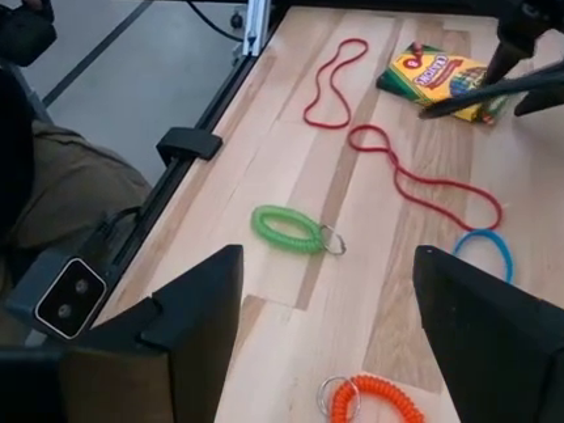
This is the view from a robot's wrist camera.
How much approach distance remains between the fingertips and the yellow-and-green crayon box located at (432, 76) (centimetres)?
Answer:
31.1
In the robot's wrist image, does the tool tip move up or down to aim at the orange coil?
Answer:
down
would 5 centimeters of forward travel leave the gripper short of the orange coil
True or false?
Answer:
true
The yellow-and-green crayon box sideways from the fingers: how far (centimetres)? Positive means left.
Answer:
-12.3
